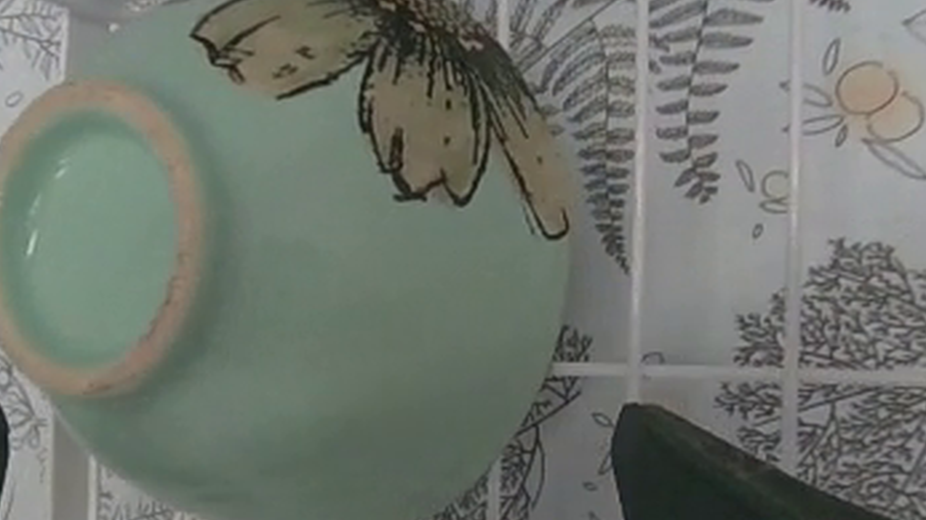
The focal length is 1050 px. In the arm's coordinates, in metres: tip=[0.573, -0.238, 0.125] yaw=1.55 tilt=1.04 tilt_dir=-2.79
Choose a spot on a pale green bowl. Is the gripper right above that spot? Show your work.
Pale green bowl: at (289, 249)
Where the gripper would land: (387, 416)
Error right in the picture: about -0.008 m
Error up in the picture: about 0.026 m
Picture right, in the arm's axes = (cos(yaw), sin(yaw)) = (cos(1.55), sin(1.55)) = (0.021, 1.000)
Picture up, in the arm's axes = (-sin(yaw), cos(yaw)) = (-1.000, 0.021)
Move = error right * picture right + error up * picture up = -0.008 * (0.021, 1.000) + 0.026 * (-1.000, 0.021) = (-0.026, -0.007) m
New position = tip + move = (0.573, -0.238) + (-0.026, -0.007) = (0.547, -0.245) m
Length of the move = sqrt((-0.026)^2 + (-0.007)^2) = 0.027 m
Lined up (within 0.02 m)? 0.027 >= 0.02, so no
